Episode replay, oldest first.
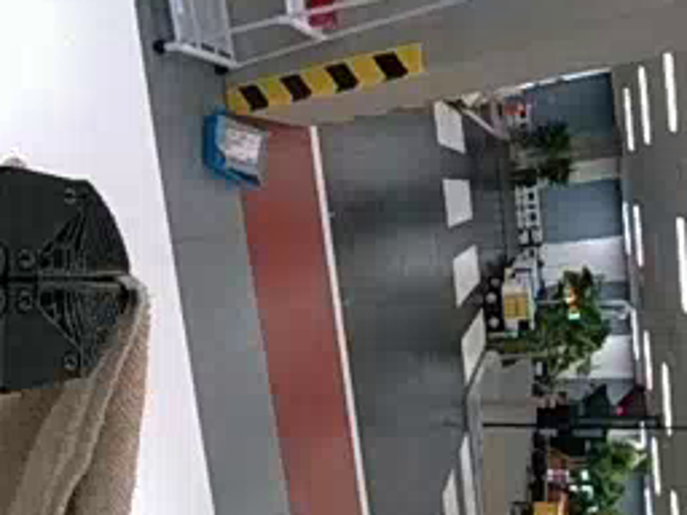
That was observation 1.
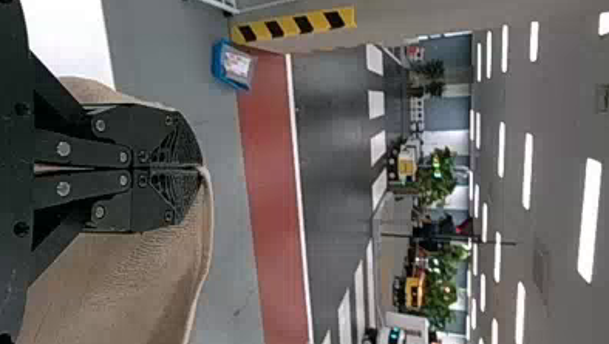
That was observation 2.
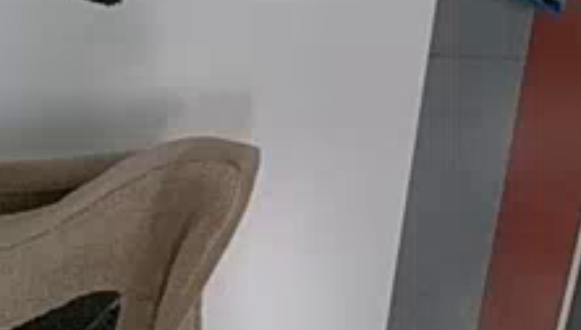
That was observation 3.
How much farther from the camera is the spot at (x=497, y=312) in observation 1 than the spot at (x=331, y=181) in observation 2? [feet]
16.1 feet

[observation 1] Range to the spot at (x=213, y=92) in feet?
7.5 feet

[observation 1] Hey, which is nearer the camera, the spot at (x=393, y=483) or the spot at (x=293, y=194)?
the spot at (x=293, y=194)

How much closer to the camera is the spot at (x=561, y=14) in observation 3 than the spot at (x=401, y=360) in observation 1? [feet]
7.6 feet

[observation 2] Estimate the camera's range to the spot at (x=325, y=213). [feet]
12.9 feet

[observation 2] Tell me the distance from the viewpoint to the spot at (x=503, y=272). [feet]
24.3 feet

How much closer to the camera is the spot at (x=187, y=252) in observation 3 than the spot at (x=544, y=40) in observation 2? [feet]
14.1 feet

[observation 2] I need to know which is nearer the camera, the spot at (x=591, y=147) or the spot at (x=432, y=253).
the spot at (x=591, y=147)

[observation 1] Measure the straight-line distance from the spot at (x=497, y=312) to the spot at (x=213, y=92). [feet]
24.7 feet

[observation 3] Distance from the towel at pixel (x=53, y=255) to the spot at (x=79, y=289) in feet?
0.1 feet

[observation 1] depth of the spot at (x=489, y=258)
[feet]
33.0 feet

